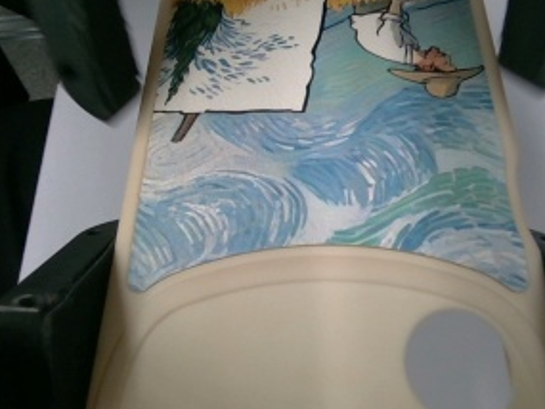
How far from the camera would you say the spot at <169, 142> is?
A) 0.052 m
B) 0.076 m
B) 0.076 m
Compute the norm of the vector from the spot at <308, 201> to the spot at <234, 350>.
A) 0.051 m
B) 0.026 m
B) 0.026 m
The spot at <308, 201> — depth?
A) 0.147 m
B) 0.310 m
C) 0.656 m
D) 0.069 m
D) 0.069 m
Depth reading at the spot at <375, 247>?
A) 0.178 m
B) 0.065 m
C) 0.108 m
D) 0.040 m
B) 0.065 m
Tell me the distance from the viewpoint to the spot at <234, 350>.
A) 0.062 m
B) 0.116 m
A) 0.062 m
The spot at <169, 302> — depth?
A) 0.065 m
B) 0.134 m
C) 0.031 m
A) 0.065 m
